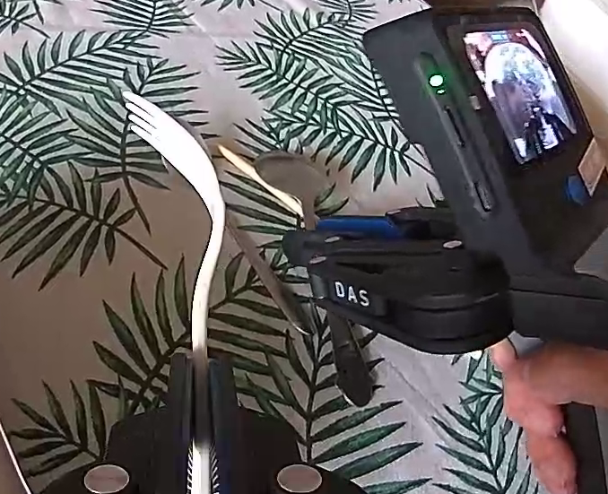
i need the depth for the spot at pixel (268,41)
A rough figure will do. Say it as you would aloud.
four hundred seventeen millimetres
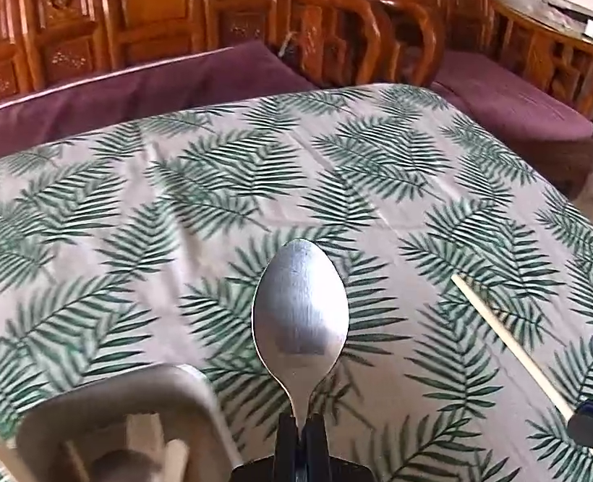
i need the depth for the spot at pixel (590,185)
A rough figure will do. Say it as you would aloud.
one thousand four hundred seventy-seven millimetres
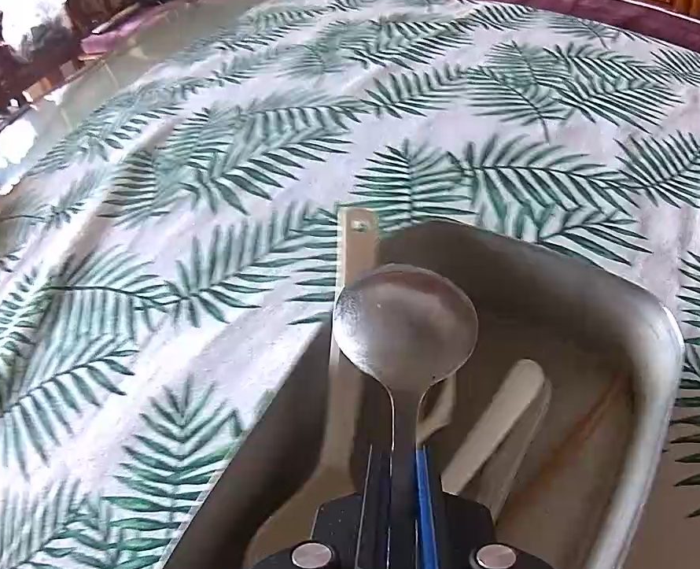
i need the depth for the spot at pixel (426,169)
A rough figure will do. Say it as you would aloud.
three hundred four millimetres
